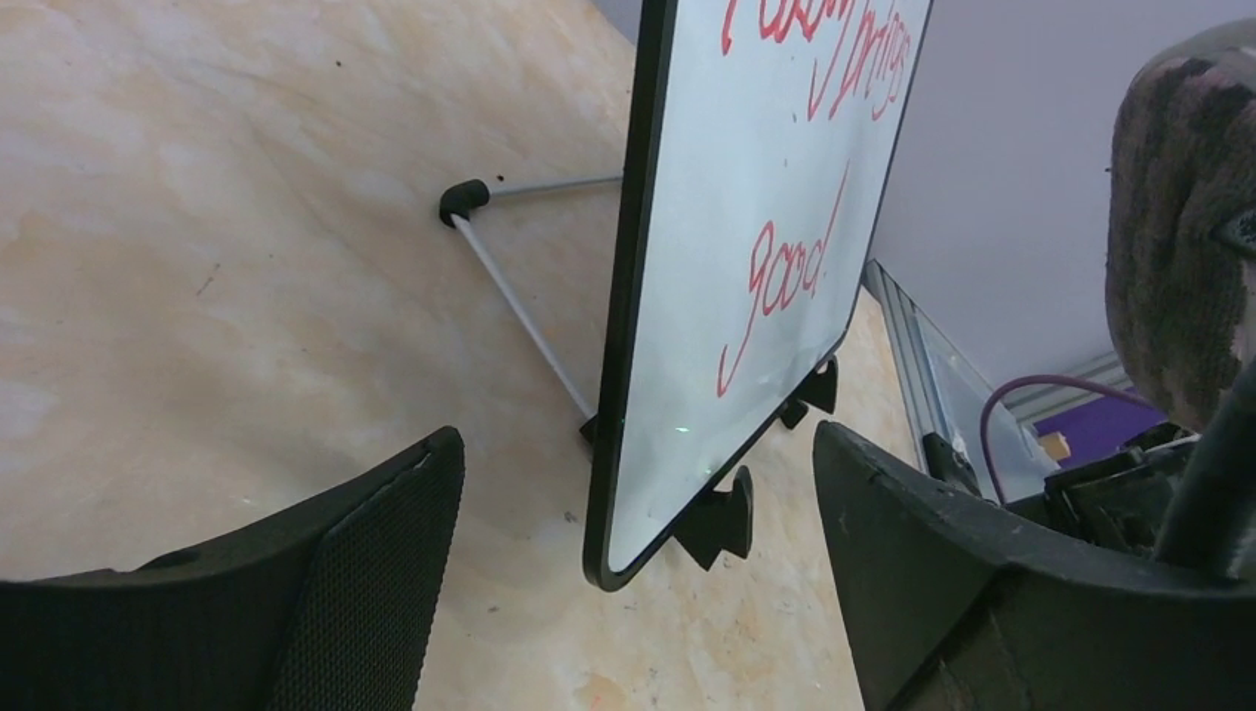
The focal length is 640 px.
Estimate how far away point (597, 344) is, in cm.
27.3
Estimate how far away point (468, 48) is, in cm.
30.8
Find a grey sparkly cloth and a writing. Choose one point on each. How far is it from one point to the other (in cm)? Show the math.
Grey sparkly cloth: at (1184, 141), depth ≈ 19.9 cm
Writing: at (787, 262), depth ≈ 23.7 cm
Gap across the image ≈ 12.2 cm
Depth gap = 23.7 - 19.9 = 3.8 cm
Total distance = √(gap across the image² + depth gap²) = √(12.2² + 3.8²) = 12.8 cm
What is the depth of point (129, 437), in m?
0.139
